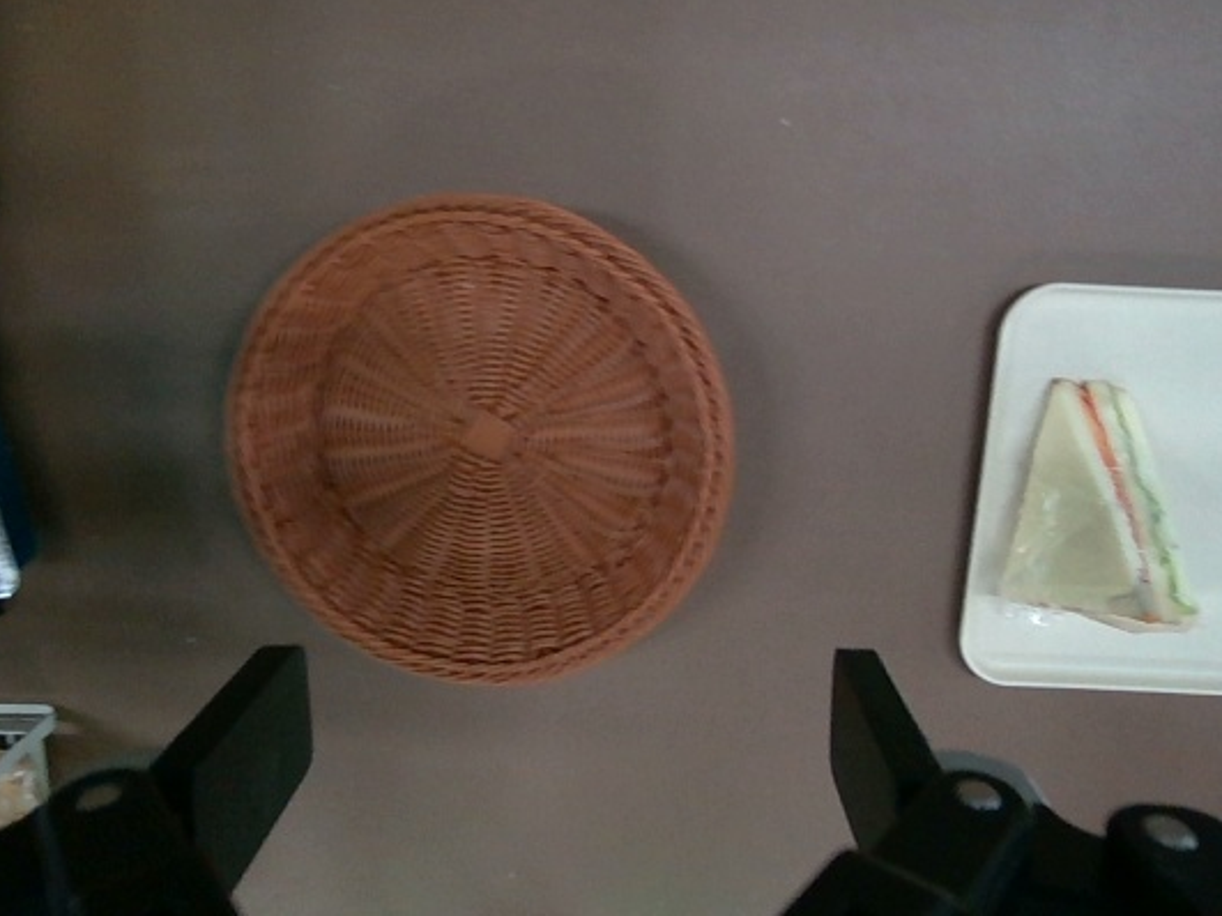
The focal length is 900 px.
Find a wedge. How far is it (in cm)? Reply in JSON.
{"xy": [1098, 514], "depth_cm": 56.6}
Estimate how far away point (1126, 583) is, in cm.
56.8
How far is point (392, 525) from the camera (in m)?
0.574
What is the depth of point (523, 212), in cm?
48.5
